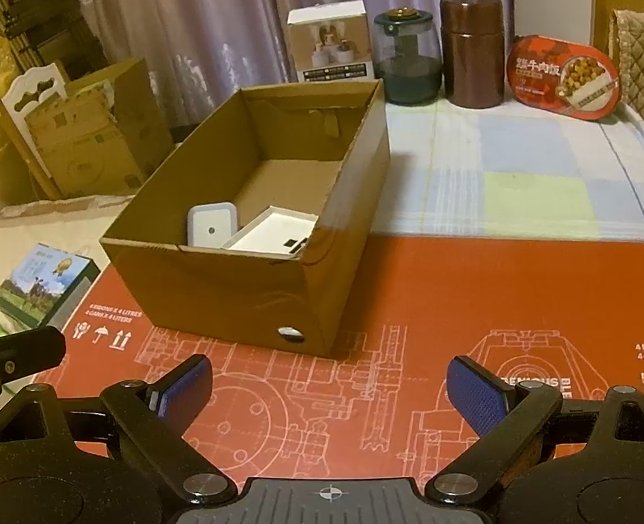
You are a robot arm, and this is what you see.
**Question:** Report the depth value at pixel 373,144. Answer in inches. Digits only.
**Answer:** 19.2

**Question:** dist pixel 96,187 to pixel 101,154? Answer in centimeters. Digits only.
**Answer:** 14.3

